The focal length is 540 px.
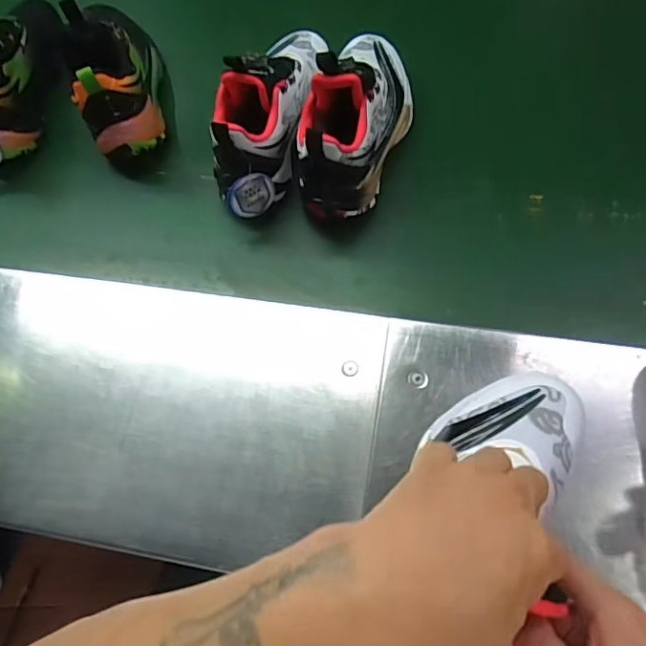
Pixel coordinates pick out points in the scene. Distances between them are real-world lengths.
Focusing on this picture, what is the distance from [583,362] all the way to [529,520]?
10.10 inches

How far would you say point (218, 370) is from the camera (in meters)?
0.489

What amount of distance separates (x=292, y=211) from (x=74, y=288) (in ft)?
0.799

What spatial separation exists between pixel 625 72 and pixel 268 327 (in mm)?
627

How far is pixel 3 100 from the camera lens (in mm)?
601

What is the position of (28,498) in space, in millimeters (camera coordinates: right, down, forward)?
(-253, 151, 462)

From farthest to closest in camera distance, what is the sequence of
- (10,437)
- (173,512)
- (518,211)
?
(518,211), (10,437), (173,512)

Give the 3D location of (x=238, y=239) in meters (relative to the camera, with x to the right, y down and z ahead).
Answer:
(-0.093, -0.092, 0.590)

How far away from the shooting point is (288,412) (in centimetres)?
46.6

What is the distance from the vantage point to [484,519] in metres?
0.242

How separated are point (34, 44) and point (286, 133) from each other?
36.3 centimetres

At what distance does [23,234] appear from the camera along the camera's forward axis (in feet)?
2.028

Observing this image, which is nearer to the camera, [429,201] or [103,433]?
[103,433]

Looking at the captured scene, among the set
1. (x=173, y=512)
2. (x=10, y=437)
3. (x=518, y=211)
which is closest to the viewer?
(x=173, y=512)

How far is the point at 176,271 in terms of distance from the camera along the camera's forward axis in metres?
0.574

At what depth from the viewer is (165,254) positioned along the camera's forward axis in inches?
23.18

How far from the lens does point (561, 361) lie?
461mm

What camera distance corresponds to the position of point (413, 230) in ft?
1.889

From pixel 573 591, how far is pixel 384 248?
0.358 m

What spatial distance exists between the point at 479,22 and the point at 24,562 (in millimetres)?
992

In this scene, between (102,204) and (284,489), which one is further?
(102,204)

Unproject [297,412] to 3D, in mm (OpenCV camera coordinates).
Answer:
(-22, 77, 465)
